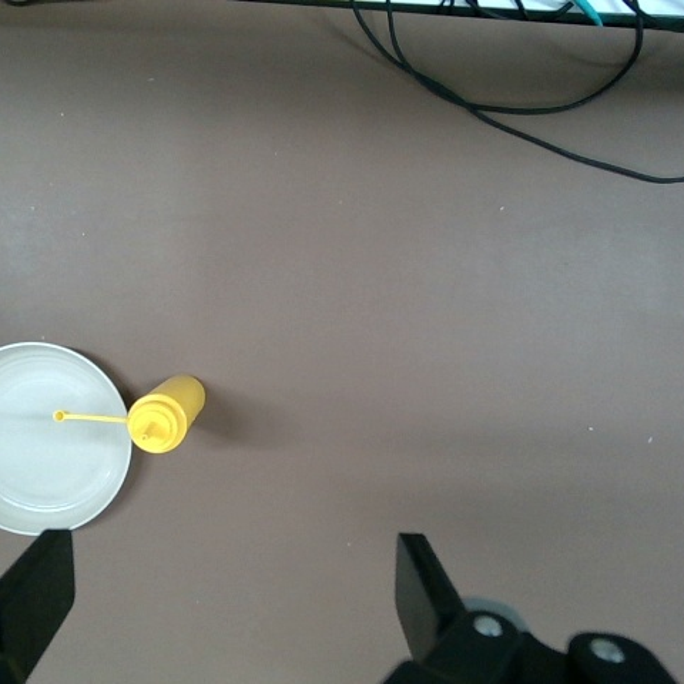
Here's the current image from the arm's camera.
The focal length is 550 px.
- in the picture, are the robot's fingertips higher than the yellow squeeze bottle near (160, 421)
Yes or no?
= No.
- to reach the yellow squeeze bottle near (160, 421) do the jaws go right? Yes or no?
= No.
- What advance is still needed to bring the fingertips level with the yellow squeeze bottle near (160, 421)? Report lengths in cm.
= 26.8
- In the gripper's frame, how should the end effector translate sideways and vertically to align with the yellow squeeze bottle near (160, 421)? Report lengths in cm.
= 7.7 to the left; 3.1 down
